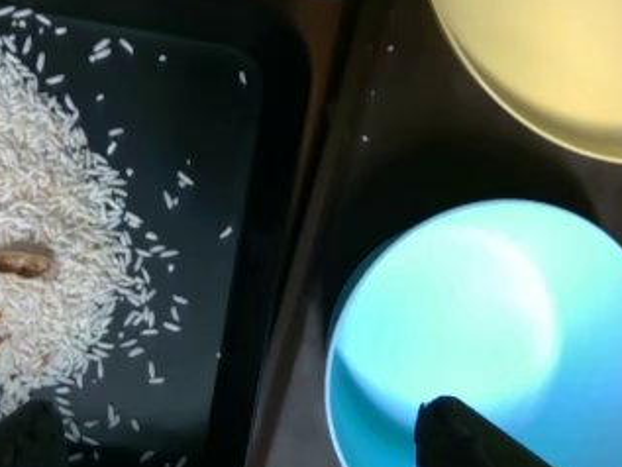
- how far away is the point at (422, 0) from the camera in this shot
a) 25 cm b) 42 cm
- a) 25 cm
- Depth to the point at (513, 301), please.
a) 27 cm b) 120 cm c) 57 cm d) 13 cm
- a) 27 cm
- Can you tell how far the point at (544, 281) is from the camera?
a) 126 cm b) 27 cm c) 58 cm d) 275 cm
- b) 27 cm
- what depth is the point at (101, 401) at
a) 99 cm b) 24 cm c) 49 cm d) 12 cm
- b) 24 cm
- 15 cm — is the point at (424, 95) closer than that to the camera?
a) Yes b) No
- b) No
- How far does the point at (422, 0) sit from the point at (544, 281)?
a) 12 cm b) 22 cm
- a) 12 cm
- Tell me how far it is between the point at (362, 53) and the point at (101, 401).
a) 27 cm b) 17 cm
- b) 17 cm
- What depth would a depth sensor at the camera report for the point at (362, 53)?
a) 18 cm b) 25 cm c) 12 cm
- b) 25 cm
